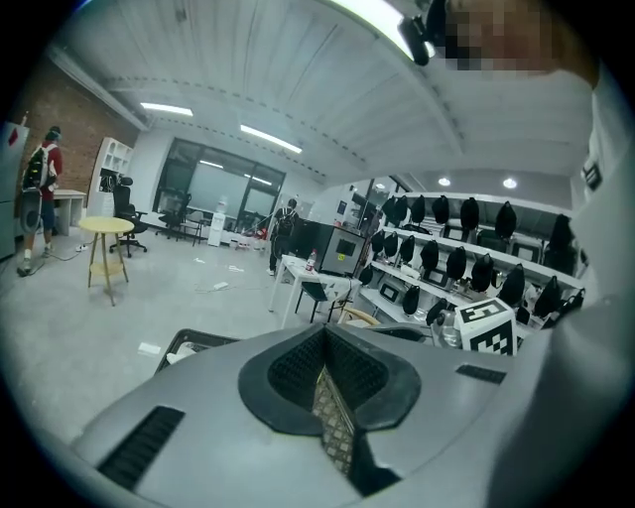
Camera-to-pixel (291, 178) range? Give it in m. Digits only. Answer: 4.15
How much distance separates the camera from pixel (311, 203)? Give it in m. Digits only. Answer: 4.16
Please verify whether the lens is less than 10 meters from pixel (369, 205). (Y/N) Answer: Y
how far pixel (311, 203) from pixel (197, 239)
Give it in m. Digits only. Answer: 3.25
